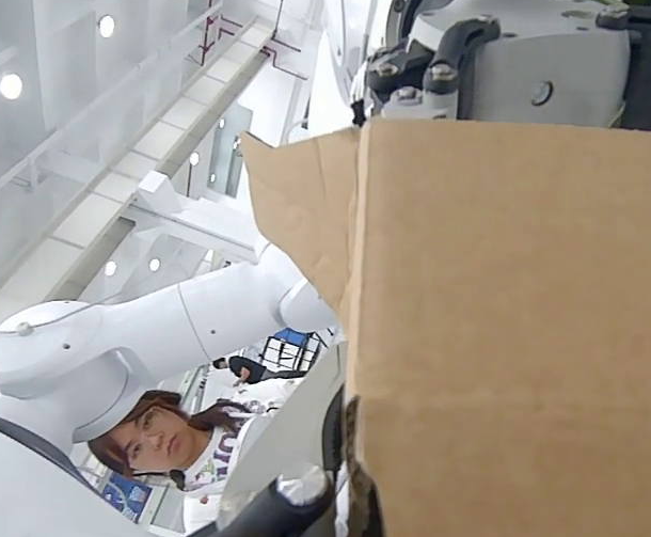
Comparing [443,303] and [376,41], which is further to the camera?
[376,41]

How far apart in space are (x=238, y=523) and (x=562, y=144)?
95 mm

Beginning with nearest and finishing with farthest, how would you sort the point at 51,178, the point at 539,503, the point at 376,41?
1. the point at 539,503
2. the point at 376,41
3. the point at 51,178

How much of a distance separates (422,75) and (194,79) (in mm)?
7433

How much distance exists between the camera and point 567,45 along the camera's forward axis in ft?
0.535

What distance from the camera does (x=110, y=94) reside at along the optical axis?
20.017ft

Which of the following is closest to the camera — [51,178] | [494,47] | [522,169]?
[522,169]

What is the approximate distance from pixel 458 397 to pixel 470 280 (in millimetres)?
22

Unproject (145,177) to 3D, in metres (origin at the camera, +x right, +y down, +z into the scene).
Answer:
(-2.020, -1.029, 6.119)

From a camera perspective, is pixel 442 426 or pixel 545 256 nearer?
pixel 442 426

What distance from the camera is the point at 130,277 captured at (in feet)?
19.259

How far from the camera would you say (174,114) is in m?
6.726

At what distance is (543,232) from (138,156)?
6.776 m

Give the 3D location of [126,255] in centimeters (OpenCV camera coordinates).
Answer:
(-220.9, -15.1, 595.9)

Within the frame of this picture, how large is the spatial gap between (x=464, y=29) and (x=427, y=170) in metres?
0.085

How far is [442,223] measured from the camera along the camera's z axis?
83 millimetres

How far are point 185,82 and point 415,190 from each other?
24.878 feet

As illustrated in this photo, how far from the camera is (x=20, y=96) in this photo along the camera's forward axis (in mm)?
5111

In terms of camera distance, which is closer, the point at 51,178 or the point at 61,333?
the point at 61,333

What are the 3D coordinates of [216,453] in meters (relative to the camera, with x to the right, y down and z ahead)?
(-0.240, 0.394, 1.089)

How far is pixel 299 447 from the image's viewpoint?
9.1cm

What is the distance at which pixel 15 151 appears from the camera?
5228 mm

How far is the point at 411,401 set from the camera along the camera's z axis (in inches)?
2.13
